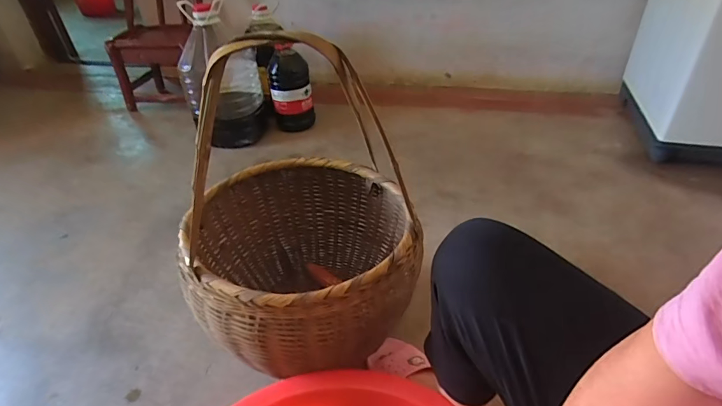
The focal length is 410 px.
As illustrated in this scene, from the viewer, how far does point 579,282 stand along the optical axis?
402 millimetres

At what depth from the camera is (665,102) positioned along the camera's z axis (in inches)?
59.78

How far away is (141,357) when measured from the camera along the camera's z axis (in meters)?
0.837

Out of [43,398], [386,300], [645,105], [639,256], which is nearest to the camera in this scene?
[386,300]

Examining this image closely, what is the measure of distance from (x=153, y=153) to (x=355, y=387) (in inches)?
48.35

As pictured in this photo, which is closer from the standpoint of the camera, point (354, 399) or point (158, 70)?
point (354, 399)

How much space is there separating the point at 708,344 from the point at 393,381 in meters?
0.440

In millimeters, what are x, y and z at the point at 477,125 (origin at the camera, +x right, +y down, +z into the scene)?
(446, -300, 1582)

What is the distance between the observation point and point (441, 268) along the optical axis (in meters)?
0.434

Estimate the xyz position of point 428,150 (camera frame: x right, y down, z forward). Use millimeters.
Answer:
(227, -178, 1393)

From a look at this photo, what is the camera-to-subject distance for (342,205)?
3.042ft

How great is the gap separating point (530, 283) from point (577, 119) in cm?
138.5

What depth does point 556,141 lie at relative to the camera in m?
1.429

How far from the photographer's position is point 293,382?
62.7 cm

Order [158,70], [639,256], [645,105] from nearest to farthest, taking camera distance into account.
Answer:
[639,256]
[645,105]
[158,70]

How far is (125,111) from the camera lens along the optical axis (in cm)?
171.5

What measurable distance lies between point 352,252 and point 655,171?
0.988m

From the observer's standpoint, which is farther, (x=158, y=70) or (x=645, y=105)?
(x=158, y=70)

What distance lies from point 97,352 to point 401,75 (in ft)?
5.059

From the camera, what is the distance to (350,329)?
1.941 feet

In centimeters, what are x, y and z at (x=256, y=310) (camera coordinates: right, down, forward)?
(-14.1, 14.6, 55.9)

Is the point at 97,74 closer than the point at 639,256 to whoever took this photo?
No

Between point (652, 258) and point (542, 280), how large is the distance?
760 millimetres
